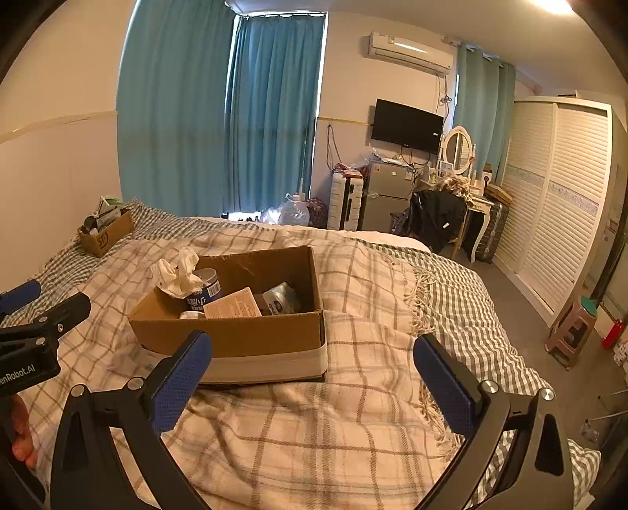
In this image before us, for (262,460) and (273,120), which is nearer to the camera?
(262,460)

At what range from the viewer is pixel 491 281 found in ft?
6.37

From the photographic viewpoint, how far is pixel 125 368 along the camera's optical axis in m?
0.24

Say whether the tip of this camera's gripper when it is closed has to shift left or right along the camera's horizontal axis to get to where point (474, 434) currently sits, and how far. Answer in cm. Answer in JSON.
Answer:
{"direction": "right", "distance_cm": 4.4}

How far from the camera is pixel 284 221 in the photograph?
1976 millimetres

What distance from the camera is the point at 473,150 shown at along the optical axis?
2.02 metres

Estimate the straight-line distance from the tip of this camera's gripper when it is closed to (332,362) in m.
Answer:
0.20

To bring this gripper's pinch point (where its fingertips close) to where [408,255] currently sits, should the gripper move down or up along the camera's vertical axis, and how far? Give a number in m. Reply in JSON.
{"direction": "up", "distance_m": 0.057}

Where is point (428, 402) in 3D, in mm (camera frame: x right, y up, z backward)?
(176, -214, -295)

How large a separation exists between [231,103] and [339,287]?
251.7cm

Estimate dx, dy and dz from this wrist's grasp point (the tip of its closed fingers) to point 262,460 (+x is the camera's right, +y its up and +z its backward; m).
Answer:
(-0.046, -0.138, -0.028)

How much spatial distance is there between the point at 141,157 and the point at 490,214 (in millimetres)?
3056

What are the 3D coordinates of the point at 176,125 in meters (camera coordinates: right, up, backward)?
(-0.974, 0.976, -1.318)

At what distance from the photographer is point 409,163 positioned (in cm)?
226.6

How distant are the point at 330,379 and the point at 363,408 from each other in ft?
0.17

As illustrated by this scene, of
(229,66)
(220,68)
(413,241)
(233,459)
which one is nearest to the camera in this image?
(233,459)

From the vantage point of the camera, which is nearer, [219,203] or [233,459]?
[233,459]

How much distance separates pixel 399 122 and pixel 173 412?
8.588 feet

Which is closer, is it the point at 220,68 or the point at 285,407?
the point at 285,407

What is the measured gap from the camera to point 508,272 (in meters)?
2.03

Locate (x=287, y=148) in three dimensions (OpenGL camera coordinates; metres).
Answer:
(-0.278, 1.203, -2.350)

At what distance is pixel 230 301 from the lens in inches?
12.50

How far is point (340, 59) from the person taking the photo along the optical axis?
1.81 m

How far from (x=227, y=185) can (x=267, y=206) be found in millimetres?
511

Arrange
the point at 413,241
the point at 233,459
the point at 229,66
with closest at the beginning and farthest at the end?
1. the point at 233,459
2. the point at 413,241
3. the point at 229,66

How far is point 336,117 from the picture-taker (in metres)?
2.15

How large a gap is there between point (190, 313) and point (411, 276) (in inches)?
18.99
